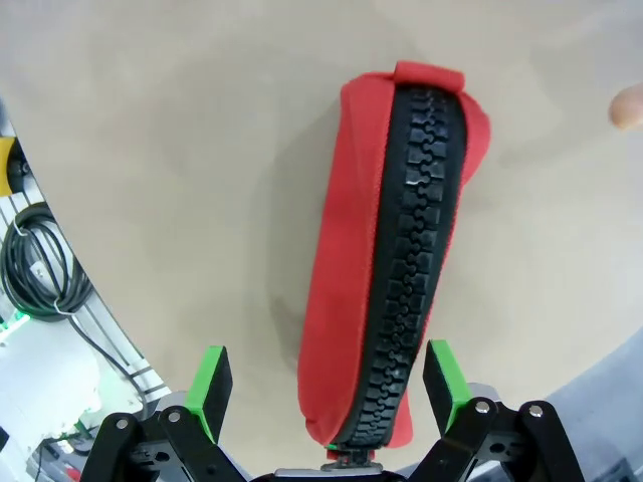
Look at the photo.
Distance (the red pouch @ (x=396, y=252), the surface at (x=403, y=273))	0.3 in
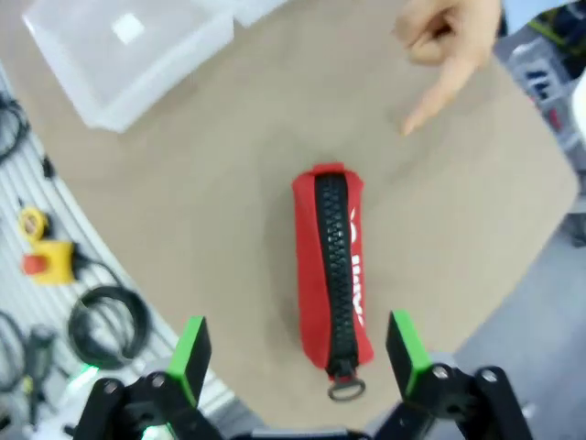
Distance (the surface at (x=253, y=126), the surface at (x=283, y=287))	7.6 in
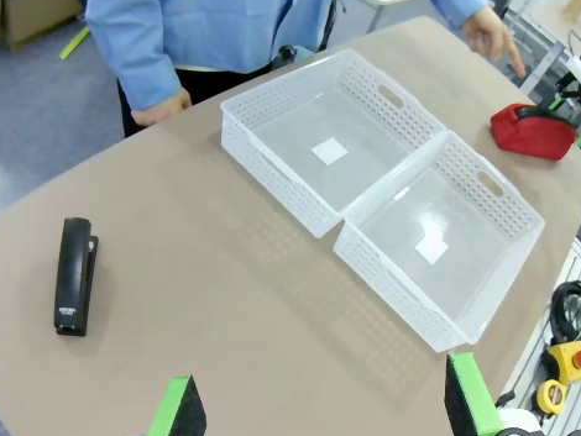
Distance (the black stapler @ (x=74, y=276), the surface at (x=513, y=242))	24.9 in
